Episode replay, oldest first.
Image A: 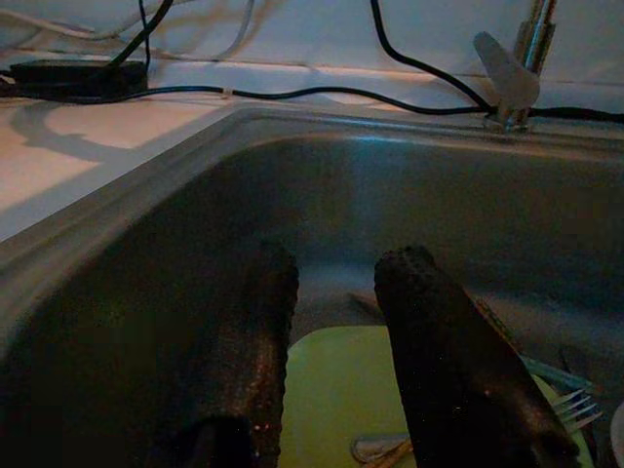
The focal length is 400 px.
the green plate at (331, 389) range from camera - 29.9 centimeters
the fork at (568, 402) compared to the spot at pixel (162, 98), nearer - the fork at (568, 402)
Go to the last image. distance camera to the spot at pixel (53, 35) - 45.6 centimeters
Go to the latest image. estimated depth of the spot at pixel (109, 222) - 19.4 centimeters
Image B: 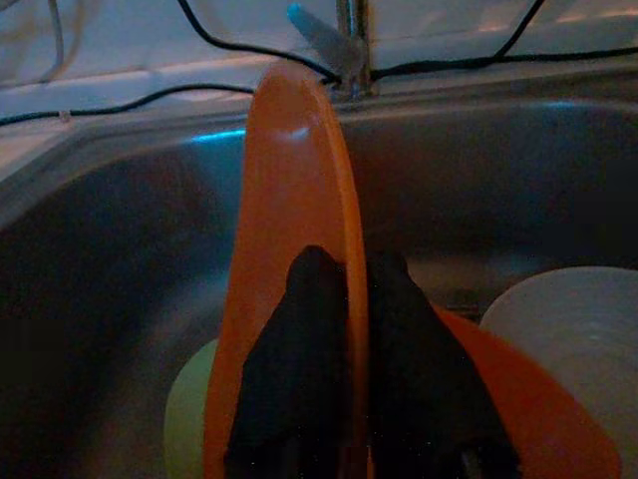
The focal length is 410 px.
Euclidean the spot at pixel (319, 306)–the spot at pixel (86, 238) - 28.1 centimeters
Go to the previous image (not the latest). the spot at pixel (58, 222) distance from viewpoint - 18.8 centimeters
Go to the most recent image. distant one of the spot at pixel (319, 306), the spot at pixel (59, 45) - the spot at pixel (59, 45)
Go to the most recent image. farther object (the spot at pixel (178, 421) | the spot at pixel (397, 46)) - the spot at pixel (397, 46)
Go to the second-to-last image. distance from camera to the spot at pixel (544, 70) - 37.7 centimeters
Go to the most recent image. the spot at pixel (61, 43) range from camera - 39.0 centimeters
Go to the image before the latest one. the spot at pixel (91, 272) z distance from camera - 17.4 centimeters
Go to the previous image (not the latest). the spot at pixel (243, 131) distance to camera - 33.8 centimeters
